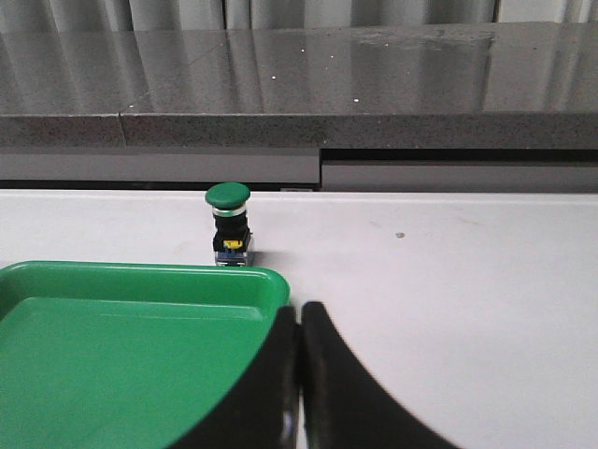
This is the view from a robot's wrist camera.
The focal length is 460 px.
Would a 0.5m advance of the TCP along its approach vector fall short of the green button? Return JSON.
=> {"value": false}
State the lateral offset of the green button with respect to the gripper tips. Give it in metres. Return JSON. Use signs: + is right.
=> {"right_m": -0.063}
